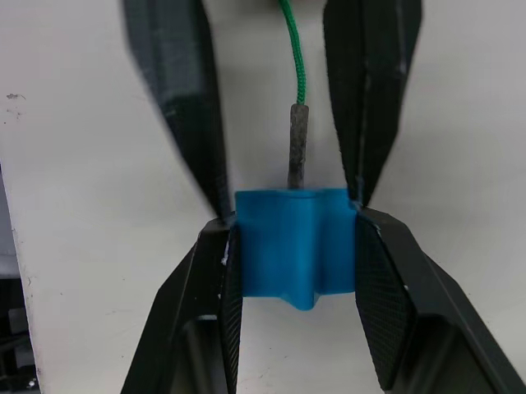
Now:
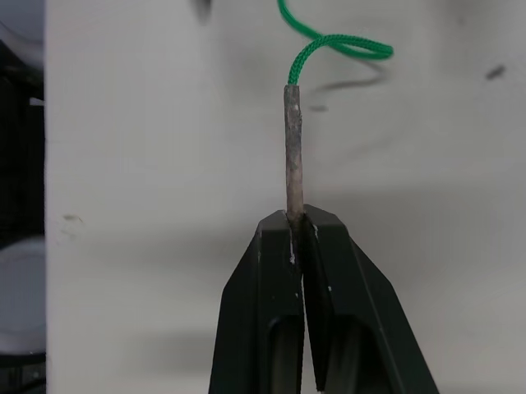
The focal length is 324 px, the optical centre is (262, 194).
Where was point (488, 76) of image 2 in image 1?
out of view
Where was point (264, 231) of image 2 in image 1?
on the gripper
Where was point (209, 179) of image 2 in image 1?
hidden
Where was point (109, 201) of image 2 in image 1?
[47, 84]
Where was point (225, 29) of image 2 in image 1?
out of view
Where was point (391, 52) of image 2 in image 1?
out of view
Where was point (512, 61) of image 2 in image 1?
out of view
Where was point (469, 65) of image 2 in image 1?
out of view
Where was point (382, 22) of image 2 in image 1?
out of view
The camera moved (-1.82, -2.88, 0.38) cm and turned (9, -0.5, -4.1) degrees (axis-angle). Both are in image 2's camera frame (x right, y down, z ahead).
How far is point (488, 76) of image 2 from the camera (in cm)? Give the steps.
Same point in image 1: out of view, so can't triangulate
Depth by eye ≈ 11.0 cm
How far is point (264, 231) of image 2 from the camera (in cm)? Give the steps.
Same point in image 1: it moves with the camera, so can't triangulate
Depth by eye ≈ 7.9 cm
